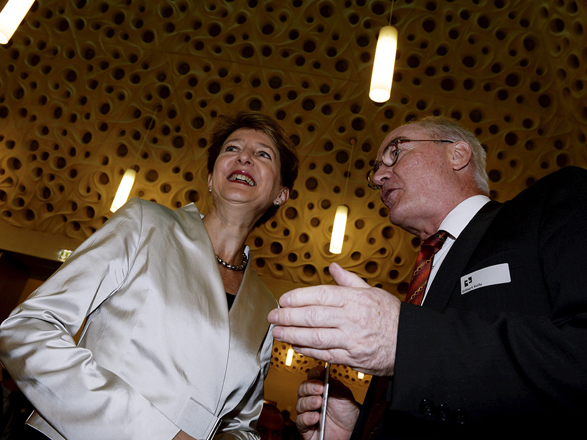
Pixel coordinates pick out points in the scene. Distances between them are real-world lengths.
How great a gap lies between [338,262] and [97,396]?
5.40 m

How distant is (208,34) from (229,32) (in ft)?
1.07

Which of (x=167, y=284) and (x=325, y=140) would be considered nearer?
(x=167, y=284)

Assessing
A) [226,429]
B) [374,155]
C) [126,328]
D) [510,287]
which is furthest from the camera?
[374,155]

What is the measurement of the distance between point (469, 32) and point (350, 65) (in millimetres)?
1592

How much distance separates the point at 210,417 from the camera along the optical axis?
135 centimetres

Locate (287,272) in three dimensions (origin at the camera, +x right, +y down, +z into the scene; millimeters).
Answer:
(-88, 812, 6668)

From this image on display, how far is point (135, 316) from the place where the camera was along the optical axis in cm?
138

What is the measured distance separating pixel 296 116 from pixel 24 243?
4.90m

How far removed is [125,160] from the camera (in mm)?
6622

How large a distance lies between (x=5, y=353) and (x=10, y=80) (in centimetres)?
686

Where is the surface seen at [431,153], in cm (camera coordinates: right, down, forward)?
(67, -33, 210)

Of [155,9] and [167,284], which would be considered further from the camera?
[155,9]

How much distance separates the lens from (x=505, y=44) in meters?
5.59

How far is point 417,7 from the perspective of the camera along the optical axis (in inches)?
227

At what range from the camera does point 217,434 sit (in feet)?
5.09

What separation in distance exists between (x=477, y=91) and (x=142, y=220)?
17.8 ft

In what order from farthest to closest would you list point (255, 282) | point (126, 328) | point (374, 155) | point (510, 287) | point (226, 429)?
1. point (374, 155)
2. point (255, 282)
3. point (226, 429)
4. point (126, 328)
5. point (510, 287)

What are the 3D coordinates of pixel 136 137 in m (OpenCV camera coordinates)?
(-2.41, -1.27, 6.61)

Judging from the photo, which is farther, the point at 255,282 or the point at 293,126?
the point at 293,126

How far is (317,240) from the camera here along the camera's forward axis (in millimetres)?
6470

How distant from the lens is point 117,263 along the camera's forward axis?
1421mm

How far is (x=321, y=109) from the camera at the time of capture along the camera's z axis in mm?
6239
